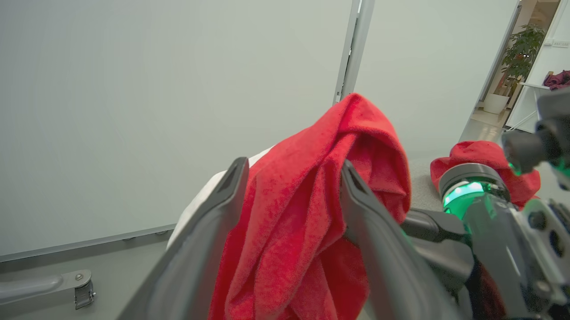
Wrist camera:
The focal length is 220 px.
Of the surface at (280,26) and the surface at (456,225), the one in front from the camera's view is the surface at (456,225).
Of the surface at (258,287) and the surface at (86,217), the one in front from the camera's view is the surface at (258,287).
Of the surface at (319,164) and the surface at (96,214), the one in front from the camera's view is the surface at (319,164).
